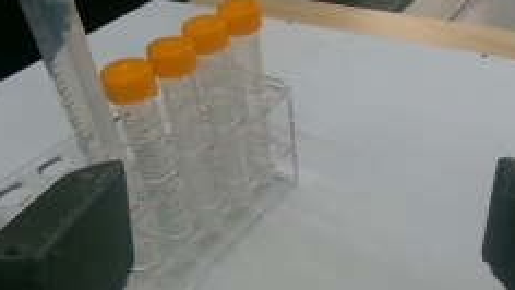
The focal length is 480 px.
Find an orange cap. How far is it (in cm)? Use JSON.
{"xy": [129, 79], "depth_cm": 18.5}
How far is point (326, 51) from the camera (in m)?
0.443
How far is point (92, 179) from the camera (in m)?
0.088
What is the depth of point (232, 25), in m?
0.224
